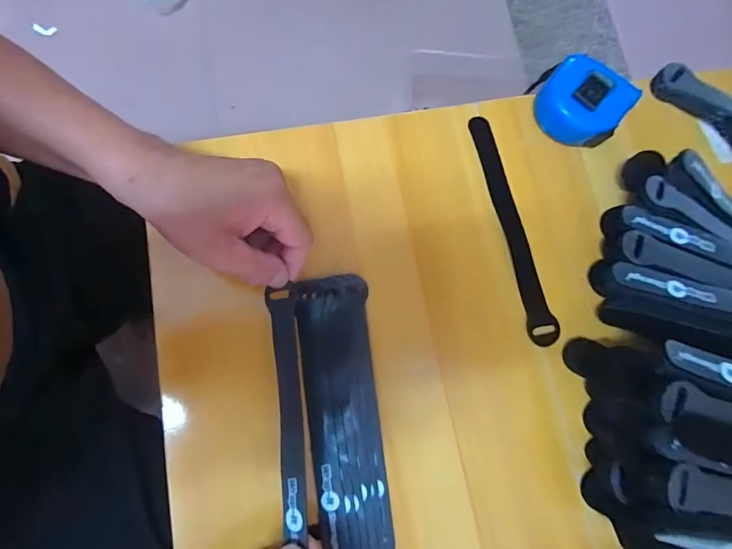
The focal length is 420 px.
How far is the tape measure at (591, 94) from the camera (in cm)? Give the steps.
Edges: (608, 66), (551, 139)
Real size ~ 8.0 cm
Size in pixels = sqrt((608 - 551)**2 + (139 - 66)**2) = 93 px
Depth = focal length * real size / size in pixels = 420 * 8.0 / 93 = 36.1 cm
